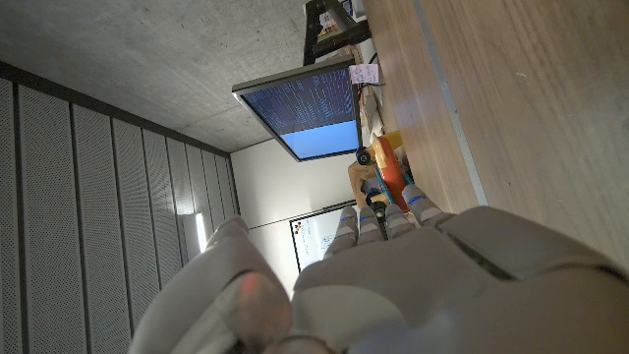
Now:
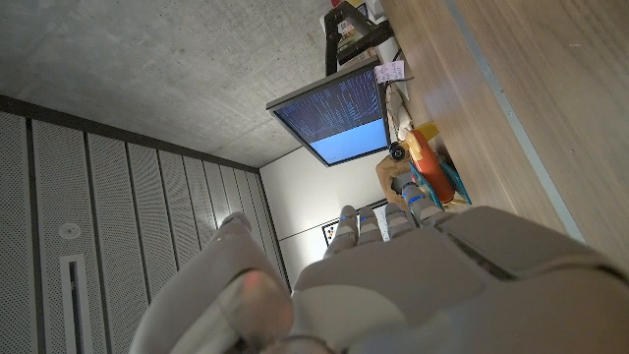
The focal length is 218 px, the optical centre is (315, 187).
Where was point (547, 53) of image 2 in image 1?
[497, 79]
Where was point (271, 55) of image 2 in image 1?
[250, 35]
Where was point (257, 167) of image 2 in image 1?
[227, 152]
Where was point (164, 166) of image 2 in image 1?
[118, 137]
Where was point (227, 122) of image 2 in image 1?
[197, 99]
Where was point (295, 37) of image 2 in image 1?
[277, 21]
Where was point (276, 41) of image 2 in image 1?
[256, 21]
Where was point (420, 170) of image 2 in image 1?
[383, 178]
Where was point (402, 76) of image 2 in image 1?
[376, 80]
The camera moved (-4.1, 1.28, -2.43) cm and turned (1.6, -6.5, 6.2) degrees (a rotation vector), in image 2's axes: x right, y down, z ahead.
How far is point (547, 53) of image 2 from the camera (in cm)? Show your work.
Same point in image 1: (497, 79)
Lens distortion: small, but non-square pixels can throw off triangulation
Estimated depth ≈ 18.3 cm
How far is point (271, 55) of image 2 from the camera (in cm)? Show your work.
Same point in image 1: (250, 35)
Lens distortion: small, but non-square pixels can throw off triangulation
Estimated depth ≈ 127.4 cm
